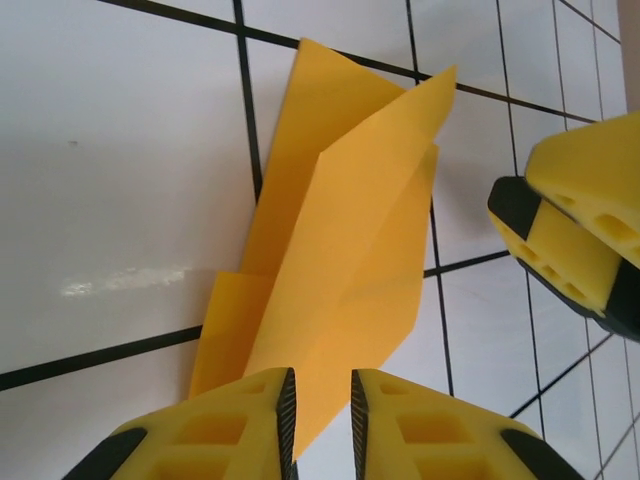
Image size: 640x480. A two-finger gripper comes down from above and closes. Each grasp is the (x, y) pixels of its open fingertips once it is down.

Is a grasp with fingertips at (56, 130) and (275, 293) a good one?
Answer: No

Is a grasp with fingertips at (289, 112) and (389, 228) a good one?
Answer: Yes

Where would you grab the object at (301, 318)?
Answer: [[315, 70], [406, 242]]

